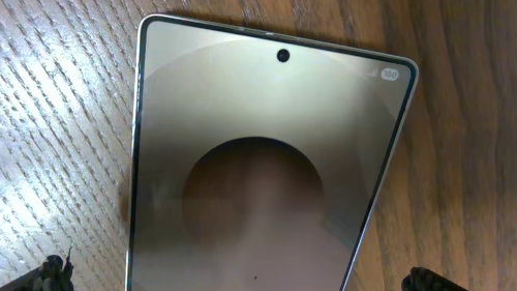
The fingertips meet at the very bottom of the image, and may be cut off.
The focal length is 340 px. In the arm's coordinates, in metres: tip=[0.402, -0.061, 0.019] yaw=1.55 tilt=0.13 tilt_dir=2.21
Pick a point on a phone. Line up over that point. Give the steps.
Phone: at (272, 109)
Spot straight below the gripper: (233, 233)
Error right in the picture ≈ 0.012 m
Error up in the picture ≈ 0.044 m
Picture right, in the arm's axes = (cos(yaw), sin(yaw)) = (cos(1.55), sin(1.55)) = (0.021, 1.000)
Picture up, in the arm's axes = (-sin(yaw), cos(yaw)) = (-1.000, 0.021)
Move = error right · picture right + error up · picture up = 0.012 · (0.021, 1.000) + 0.044 · (-1.000, 0.021) = (-0.044, 0.013) m
Target = tip + move = (0.402, -0.061) + (-0.044, 0.013) = (0.358, -0.048) m
Distance to move = √((-0.044)² + 0.013²) = 0.046 m
Lined up before moving (within 0.02 m)? 0.046 ≥ 0.02, so no
